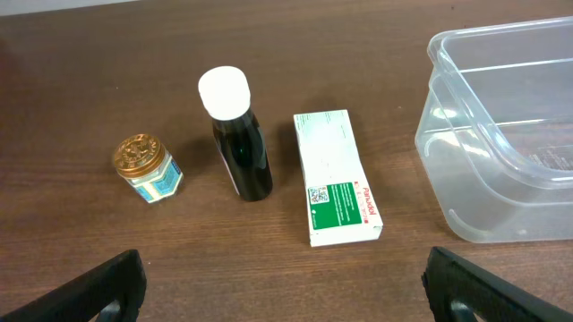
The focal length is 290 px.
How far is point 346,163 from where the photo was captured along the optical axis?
23.0 centimetres

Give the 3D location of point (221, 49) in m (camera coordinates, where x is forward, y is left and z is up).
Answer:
(0.411, 0.094, 0.159)

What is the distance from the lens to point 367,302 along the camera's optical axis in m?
0.20

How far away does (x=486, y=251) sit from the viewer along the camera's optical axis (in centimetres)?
20.8

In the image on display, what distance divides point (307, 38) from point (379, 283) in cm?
33.3

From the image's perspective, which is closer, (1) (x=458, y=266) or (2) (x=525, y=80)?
(1) (x=458, y=266)

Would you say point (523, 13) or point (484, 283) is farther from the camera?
point (523, 13)

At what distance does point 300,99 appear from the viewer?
32.8cm

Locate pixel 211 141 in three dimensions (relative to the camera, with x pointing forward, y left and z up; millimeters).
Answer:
(301, 79, 21)

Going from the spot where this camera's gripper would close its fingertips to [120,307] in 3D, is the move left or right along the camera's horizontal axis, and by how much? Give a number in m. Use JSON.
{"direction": "left", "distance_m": 0.047}

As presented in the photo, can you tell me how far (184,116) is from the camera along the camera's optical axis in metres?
0.33

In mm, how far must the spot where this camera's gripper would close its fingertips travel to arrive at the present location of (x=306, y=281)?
124

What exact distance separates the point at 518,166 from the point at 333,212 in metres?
0.11

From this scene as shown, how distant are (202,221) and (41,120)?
272 millimetres

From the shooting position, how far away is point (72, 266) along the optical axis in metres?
0.23

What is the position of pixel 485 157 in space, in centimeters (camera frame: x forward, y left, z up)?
(16.9, -11.6, 0.2)

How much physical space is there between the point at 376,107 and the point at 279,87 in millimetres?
114

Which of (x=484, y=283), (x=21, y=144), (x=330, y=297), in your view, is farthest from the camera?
(x=21, y=144)

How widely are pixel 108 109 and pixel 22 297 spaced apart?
21.3 centimetres

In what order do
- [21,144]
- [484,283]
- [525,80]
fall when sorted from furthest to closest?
[21,144], [525,80], [484,283]

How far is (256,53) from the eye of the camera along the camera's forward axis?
39.6 cm

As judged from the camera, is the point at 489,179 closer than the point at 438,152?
Yes

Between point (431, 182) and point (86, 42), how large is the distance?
0.54 m

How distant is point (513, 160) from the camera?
5.77 inches

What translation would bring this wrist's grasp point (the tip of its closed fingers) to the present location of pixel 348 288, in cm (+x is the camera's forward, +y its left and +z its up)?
(10.6, -4.3, -5.5)

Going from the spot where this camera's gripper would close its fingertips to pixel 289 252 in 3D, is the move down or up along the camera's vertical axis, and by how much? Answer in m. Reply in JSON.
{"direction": "down", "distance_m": 0.036}

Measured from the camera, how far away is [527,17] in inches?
15.35
